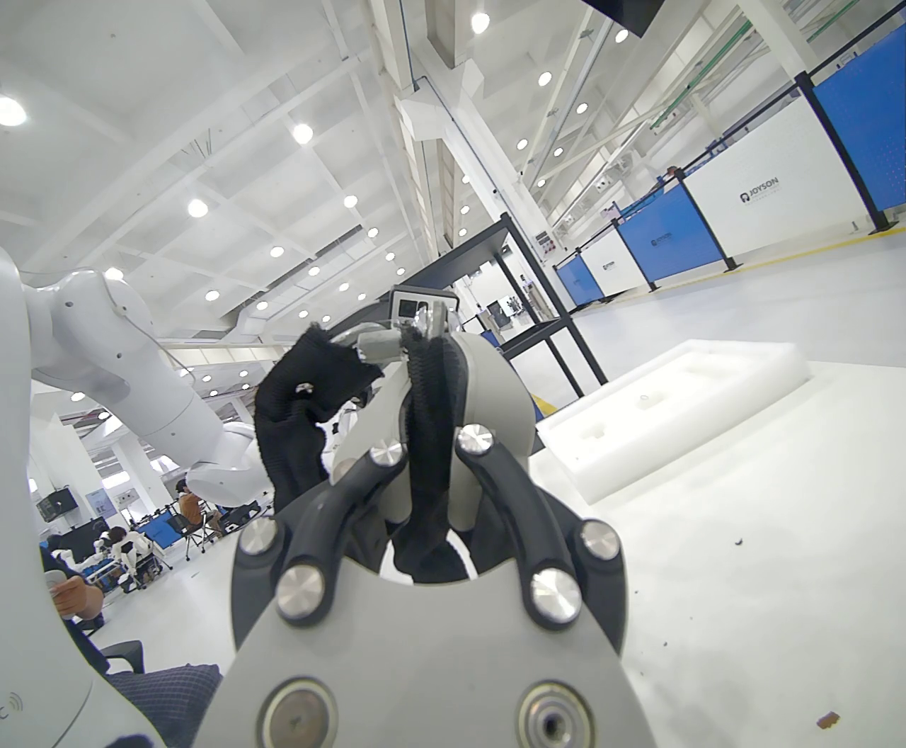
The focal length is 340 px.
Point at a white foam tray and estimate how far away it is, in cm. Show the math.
Position in the image: (703, 388)
Edge pixels: (562, 465), (780, 343)
Apparent size = √((780 − 562)² + (465 − 343)²) = 250 px
True size ≈ 29.8 cm
Depth = focal length × true size / apparent size = 340 × 29.8 / 250 = 40.5 cm
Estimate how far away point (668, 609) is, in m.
0.23
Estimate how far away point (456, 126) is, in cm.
424.2
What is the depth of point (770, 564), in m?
0.22
